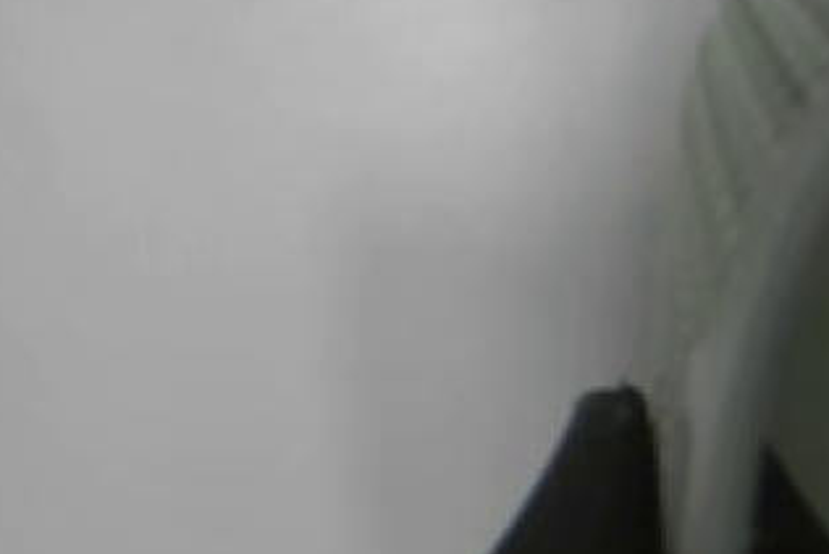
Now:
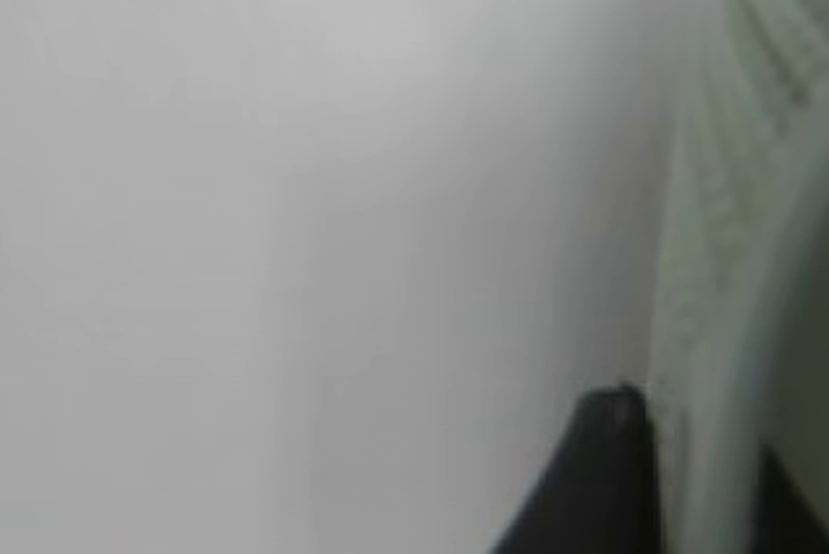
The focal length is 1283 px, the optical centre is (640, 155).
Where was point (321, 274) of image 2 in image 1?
[201, 379]
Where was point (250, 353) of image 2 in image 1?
[142, 463]
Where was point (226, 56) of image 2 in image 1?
[88, 179]
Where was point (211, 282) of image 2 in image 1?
[97, 398]
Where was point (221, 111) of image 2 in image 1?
[89, 232]
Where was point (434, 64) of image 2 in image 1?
[285, 163]
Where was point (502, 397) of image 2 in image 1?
[389, 481]
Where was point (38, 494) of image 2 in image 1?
out of view
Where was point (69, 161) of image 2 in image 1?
out of view
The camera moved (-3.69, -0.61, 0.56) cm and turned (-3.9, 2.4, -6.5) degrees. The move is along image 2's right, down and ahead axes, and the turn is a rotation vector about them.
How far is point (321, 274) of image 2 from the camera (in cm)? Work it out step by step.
Same point in image 1: (201, 379)
Lens distortion: small
Without the rotation = (201, 379) rotated by (3.9, -2.4, 6.5) degrees = (126, 239)
Parallax in x = 126 - 321 = -195 px
Pixels from centre = 126 - 640 = -514 px
Depth = (focal length * move right - pixels from centre * move ahead) / parallax = (1283 * (-3.69) - (-514) * 0.56) / (-195) = (-4734.27 - (-287.84)) / (-195) = -4446.43 / (-195) = 22.8 cm
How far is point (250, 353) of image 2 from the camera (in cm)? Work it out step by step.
Same point in image 1: (142, 463)
Lens distortion: small
Without the rotation = (142, 463) rotated by (3.9, -2.4, 6.5) degrees = (59, 315)
Parallax in x = 59 - 250 = -191 px
Pixels from centre = 59 - 640 = -581 px
Depth = (focal length * move right - pixels from centre * move ahead) / parallax = (1283 * (-3.69) - (-581) * 0.56) / (-191) = (-4734.27 - (-325.36)) / (-191) = -4408.91 / (-191) = 23.1 cm
